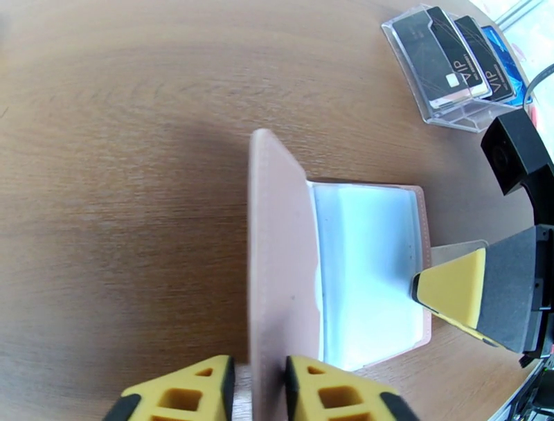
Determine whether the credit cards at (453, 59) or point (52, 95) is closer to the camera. point (52, 95)
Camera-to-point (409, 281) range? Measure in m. 0.154 m
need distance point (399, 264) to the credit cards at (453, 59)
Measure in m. 0.164 m
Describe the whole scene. A wooden table is seen from above, with yellow gripper fingers at the bottom edge on either side of an upright pinkish lid or panel. Next to it is a pinkish case with a pale interior, and another yellow and black robotic tool reaches in from the right. A clear holder with dark cards sits near the top right.
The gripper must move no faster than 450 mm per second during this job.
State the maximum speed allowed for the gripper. The maximum speed allowed is 450 mm per second.
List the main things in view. Wooden table, pinkish case, clear card holder, cards, yellow gripper fingers, robotic tool
